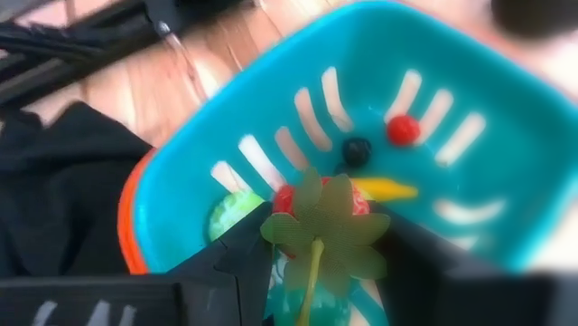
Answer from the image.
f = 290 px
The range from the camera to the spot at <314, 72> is 0.21m.
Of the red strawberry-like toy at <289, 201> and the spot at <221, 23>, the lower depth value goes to the red strawberry-like toy at <289, 201>.
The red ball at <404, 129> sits 0.23m from the camera.
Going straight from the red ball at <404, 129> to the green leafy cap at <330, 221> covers 0.17m.
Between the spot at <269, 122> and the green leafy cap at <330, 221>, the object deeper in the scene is the spot at <269, 122>.
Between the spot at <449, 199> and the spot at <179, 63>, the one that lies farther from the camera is the spot at <179, 63>.
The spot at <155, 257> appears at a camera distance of 0.15m.
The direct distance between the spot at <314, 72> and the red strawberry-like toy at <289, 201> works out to 0.14m.
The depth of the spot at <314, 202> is 0.08m.
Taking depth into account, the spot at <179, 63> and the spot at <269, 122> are 0.17m apart.
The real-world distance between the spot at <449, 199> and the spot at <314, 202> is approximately 0.18m.
